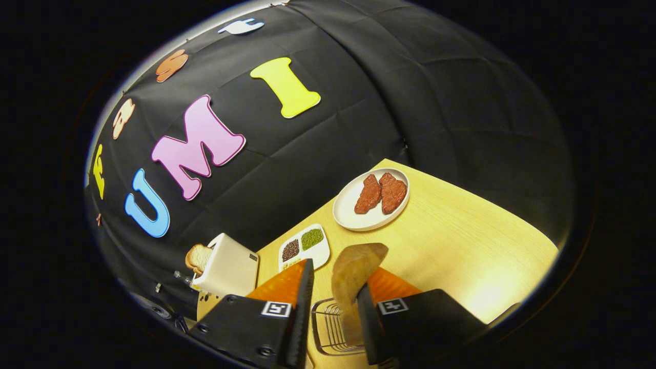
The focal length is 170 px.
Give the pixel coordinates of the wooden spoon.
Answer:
(359, 266)

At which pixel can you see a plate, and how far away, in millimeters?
(348, 218), 393 millimeters

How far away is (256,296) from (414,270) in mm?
236

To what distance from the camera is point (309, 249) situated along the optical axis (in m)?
0.375

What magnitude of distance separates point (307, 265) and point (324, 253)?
23.0 cm

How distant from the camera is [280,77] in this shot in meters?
0.469

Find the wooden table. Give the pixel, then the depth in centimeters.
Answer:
(461,246), 18.3 centimeters

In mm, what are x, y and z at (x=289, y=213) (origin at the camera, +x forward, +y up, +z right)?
(632, -114, -158)

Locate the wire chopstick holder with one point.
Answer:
(330,328)

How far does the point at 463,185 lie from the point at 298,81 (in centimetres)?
93.7

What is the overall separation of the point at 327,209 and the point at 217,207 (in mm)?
429

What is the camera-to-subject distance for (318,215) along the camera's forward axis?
0.497 m

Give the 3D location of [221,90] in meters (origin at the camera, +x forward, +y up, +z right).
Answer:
(0.404, 0.418, -0.407)

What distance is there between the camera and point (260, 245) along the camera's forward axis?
0.627m

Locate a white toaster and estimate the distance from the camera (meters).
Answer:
(228,266), 0.337 meters

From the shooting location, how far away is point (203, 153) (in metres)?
0.453

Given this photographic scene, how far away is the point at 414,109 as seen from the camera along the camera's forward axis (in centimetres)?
57.0

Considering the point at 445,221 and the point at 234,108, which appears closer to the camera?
the point at 445,221

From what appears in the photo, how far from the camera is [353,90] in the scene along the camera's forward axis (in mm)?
573

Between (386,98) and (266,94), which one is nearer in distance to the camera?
(266,94)

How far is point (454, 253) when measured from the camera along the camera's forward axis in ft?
0.595

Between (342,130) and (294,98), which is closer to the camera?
(294,98)
